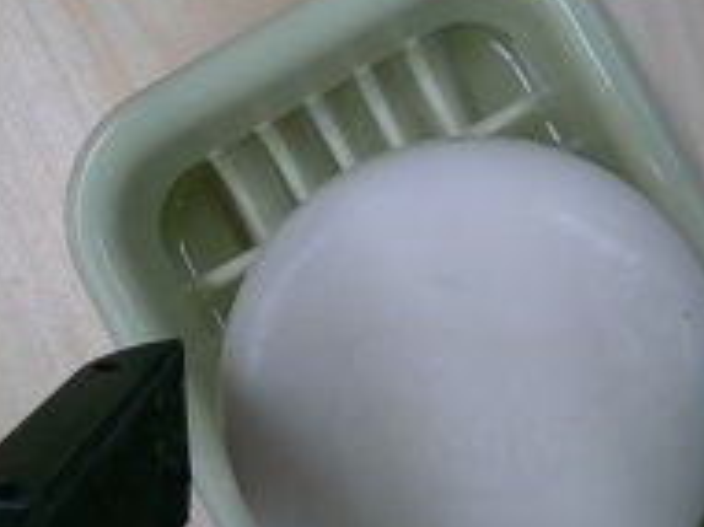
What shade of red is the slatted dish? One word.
Green
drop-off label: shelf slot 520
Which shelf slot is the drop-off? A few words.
Shelf slot 520
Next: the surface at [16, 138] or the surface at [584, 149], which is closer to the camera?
surface at [584, 149]
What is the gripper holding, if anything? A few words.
Nothing visible
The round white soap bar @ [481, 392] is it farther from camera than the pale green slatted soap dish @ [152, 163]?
No
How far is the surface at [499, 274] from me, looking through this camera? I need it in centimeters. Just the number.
9.2
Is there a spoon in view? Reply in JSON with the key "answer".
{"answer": "no"}
